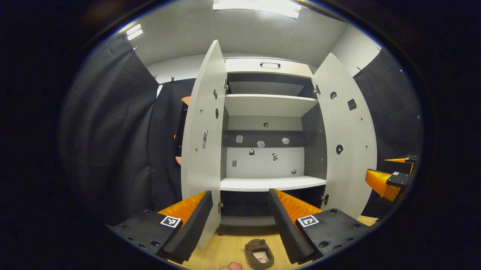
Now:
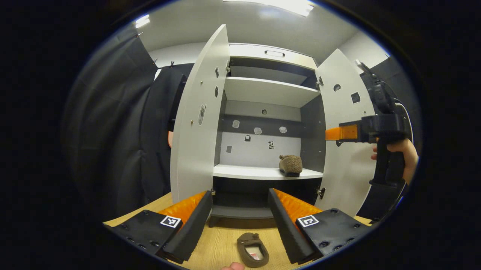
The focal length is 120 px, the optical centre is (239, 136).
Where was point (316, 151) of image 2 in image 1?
[318, 159]
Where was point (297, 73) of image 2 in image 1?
[293, 83]
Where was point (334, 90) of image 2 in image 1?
[331, 97]
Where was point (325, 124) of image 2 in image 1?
[325, 132]
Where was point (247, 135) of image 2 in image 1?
[250, 149]
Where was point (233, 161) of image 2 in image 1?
[239, 174]
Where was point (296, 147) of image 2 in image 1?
[300, 156]
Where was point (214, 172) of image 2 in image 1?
[220, 186]
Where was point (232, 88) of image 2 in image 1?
[232, 105]
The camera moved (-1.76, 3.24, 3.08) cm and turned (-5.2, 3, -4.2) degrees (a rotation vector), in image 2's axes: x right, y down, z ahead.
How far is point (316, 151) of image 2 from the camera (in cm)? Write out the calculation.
Match in image 1: (318, 159)
Lens distortion: too large to triangulate
Depth ≈ 54.6 cm
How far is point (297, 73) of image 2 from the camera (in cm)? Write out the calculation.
Match in image 1: (293, 83)
Lens distortion: too large to triangulate
Depth ≈ 61.7 cm
